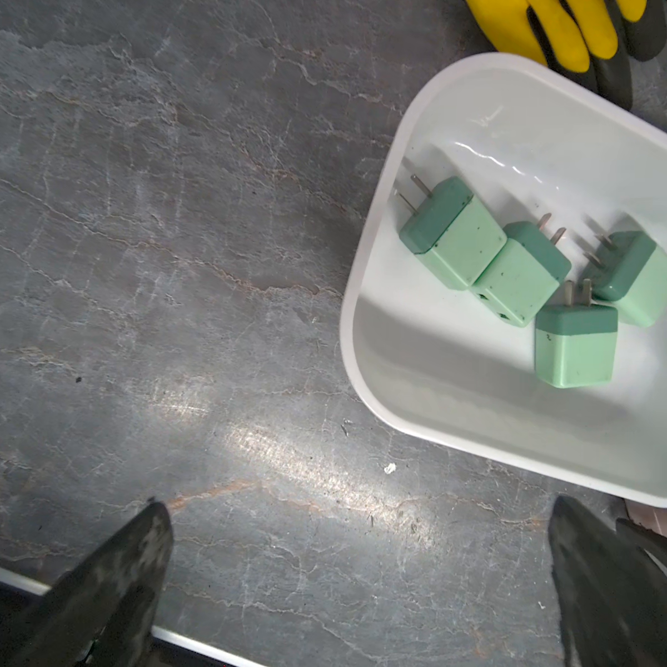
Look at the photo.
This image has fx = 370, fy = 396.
Input: Give the two-axis move, ignoring depth, that centers the gripper on the teal box near (x=452, y=232). I need it in centimetres. Use signs: + is right and down.
Output: +5.4, -3.9
Input: Tool tip moves 6cm along its heading. Still short of the teal box near (x=452, y=232) afterwards? Yes or no?
Output: yes
